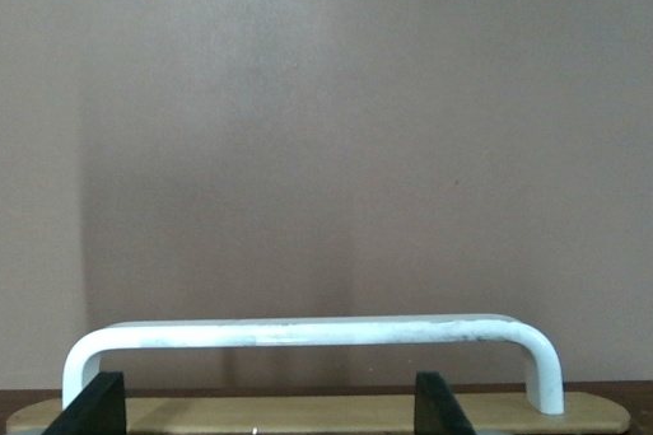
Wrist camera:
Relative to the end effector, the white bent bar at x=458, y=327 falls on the right.
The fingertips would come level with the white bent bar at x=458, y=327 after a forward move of 26 mm.
